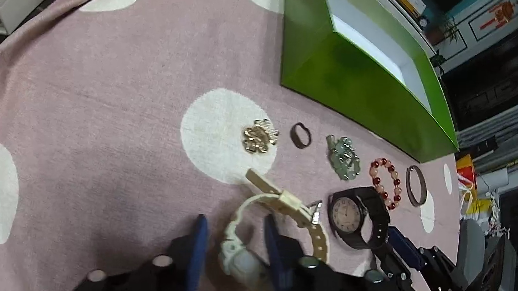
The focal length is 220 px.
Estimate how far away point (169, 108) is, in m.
0.141
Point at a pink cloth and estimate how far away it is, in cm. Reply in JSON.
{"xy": [83, 99], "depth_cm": 12.0}
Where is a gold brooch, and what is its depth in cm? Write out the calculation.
Location: (263, 134)
Endpoints: (250, 127), (268, 148)
Size in the image = sqrt((268 - 250)**2 + (148 - 127)**2) = 28 px
Physical size ~ 2.0 cm
Distance = focal length * physical size / size in the image = 220 * 2.0 / 28 = 15.7 cm
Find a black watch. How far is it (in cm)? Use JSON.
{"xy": [349, 206], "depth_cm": 15.3}
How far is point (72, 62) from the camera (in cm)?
12.1
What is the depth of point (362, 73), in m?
0.140
